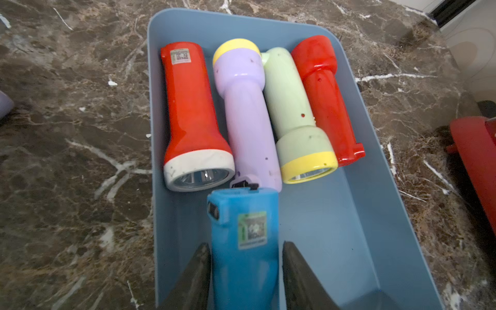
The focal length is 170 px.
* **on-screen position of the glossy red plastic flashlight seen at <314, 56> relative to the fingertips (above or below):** above
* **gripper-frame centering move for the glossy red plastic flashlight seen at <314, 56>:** right by 6.7 cm / up by 9.1 cm
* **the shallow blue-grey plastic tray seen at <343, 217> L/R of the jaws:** right
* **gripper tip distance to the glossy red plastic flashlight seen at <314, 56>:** 17.2 cm
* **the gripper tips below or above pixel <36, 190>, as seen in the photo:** below
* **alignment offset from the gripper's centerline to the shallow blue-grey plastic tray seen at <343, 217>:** right by 9.6 cm / down by 4.1 cm
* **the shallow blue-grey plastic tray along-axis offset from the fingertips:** 6.4 cm
